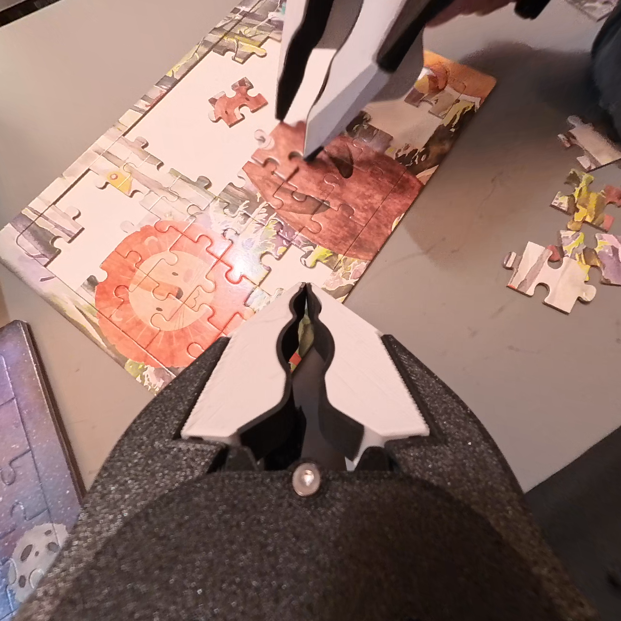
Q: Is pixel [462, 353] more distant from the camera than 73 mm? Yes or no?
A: Yes.
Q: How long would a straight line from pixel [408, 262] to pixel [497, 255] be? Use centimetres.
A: Measured in 3D, the distance from pixel [408, 262] to pixel [497, 255] is 5.2 cm.
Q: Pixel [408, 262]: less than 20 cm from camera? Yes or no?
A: Yes.
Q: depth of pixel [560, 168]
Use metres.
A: The distance from the camera to pixel [560, 168] is 0.166 m.
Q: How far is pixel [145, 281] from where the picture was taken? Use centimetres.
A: Pixel [145, 281] appears at a camera distance of 16.3 cm.
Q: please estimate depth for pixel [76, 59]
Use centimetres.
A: Pixel [76, 59] appears at a camera distance of 21.5 cm.
